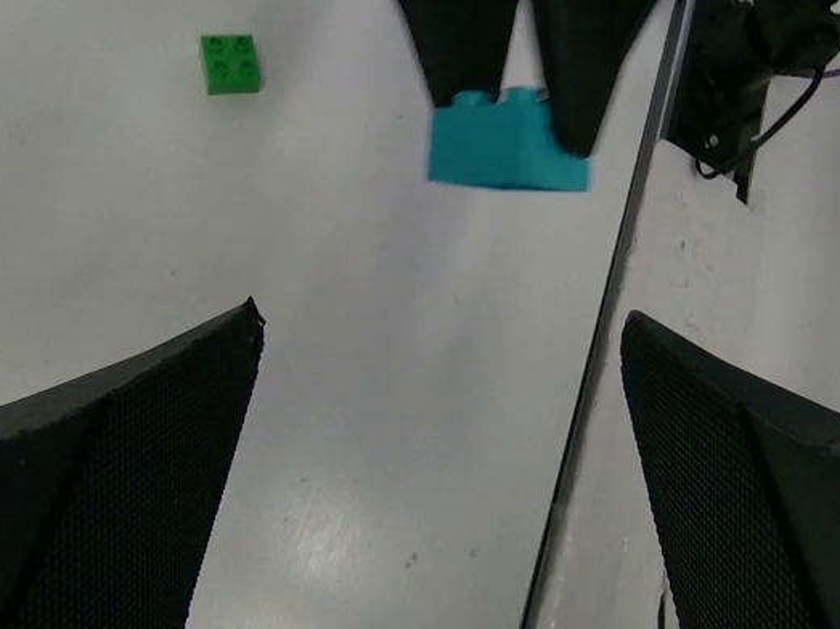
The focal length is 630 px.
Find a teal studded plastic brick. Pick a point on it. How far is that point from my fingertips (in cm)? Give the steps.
Where the fingertips would meet: pixel (437, 322), depth ~ 14.9 cm
Teal studded plastic brick: pixel (490, 143), depth ~ 15.0 cm
Forward = object depth - fingertip depth = 15.0 - 14.9 = 0.1 cm
Right of the fingertips ~ 1.3 cm
Down from the fingertips ~ -4.3 cm
Total distance = sqrt(forward**2 + right**2 + down**2) = sqrt(0.1**2 + 1.3**2 + (-4.3)**2) = 4.5 cm
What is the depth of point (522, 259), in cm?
46.1
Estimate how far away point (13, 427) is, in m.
0.08
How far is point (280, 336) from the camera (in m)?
0.38
